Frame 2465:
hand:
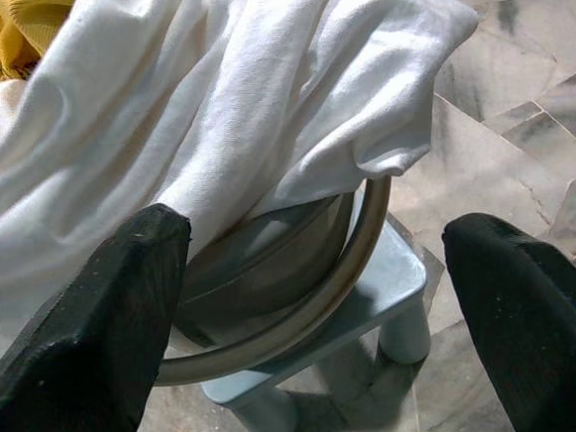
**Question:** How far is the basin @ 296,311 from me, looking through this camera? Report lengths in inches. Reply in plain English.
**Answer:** The camera is 10.7 in from the basin @ 296,311.

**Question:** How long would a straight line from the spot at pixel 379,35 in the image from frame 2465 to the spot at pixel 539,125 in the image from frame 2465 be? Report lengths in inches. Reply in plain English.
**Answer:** Estimated: 32.8 in.

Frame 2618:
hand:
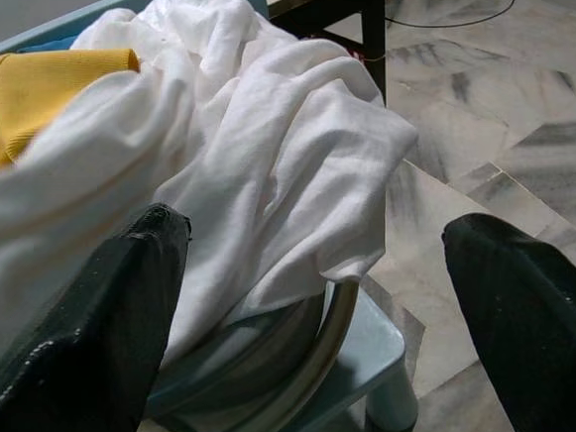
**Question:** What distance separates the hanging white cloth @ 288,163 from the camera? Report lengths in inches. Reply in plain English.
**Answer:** That's 7.2 in.

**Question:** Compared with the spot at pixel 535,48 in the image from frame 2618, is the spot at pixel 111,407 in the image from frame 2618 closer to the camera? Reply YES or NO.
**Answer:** YES

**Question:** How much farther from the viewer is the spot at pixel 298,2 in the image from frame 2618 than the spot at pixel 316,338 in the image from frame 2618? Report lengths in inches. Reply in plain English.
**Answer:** Around 17.4 in, I think.

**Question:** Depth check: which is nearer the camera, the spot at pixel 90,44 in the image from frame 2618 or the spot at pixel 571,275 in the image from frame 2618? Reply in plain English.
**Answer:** Closer: the spot at pixel 571,275 in the image from frame 2618

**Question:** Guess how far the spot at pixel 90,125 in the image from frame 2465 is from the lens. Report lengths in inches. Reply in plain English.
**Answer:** It's 5.4 in away.

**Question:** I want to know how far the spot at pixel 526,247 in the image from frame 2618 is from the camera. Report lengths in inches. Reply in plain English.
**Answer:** The camera is 2.9 in from the spot at pixel 526,247 in the image from frame 2618.

